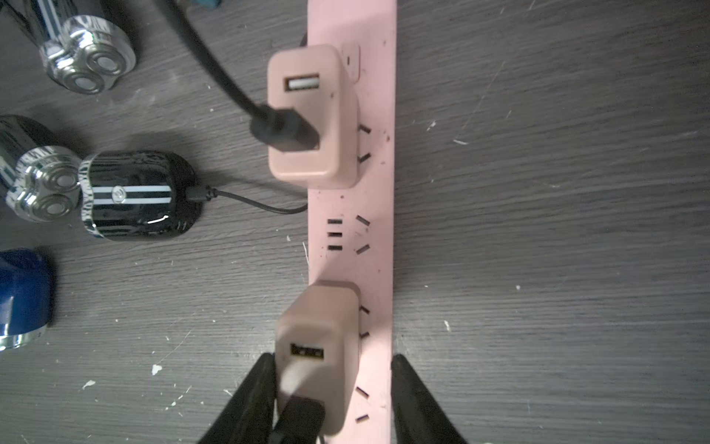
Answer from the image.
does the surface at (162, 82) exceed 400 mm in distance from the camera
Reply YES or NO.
NO
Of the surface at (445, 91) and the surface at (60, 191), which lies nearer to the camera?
the surface at (445, 91)
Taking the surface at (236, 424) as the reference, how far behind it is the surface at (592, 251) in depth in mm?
around 64 mm
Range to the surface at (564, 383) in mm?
around 133 mm
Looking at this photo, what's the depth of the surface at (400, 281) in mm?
around 150 mm
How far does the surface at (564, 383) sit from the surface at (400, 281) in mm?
around 98 mm
